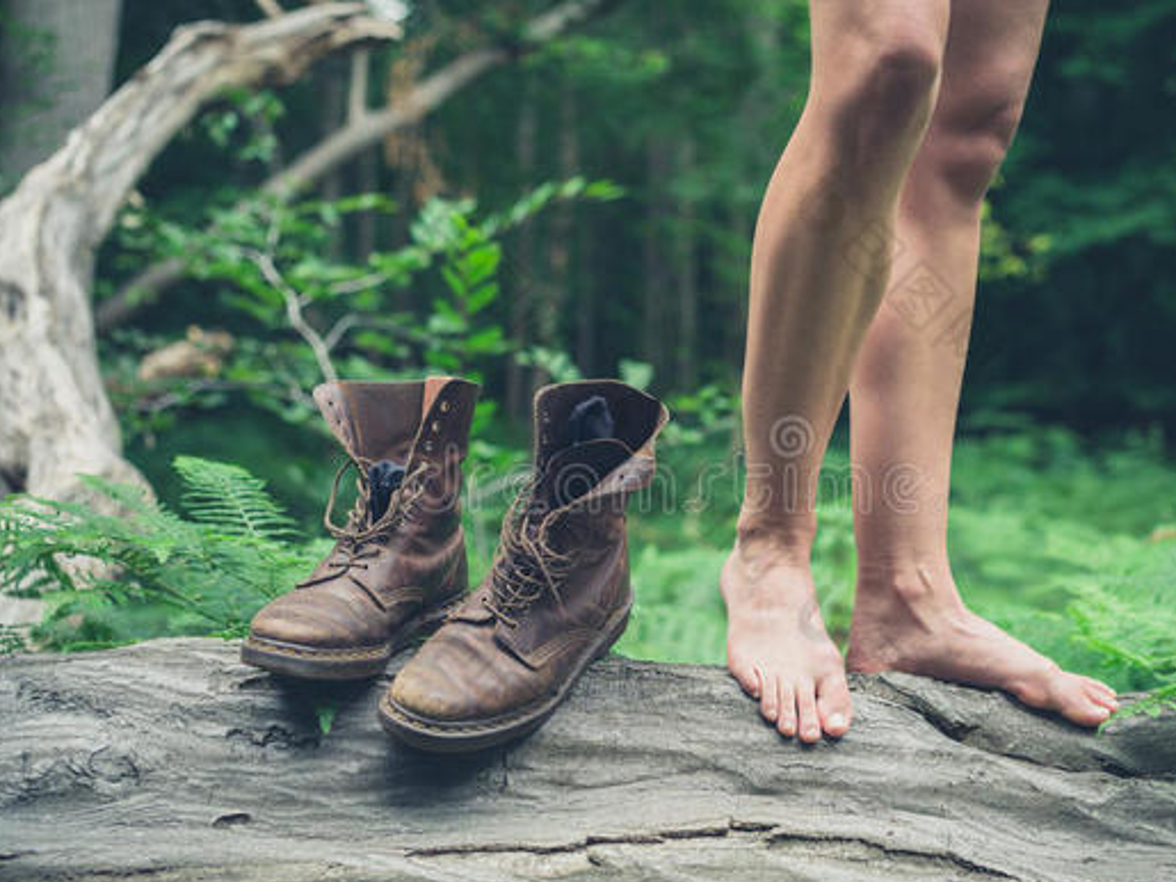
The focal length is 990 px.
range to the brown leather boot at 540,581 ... 77.9 cm
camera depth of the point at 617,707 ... 80.4 cm
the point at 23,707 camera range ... 75.7 cm
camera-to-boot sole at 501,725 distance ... 72.5 cm
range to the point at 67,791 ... 72.6 cm
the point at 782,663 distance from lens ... 82.5 cm
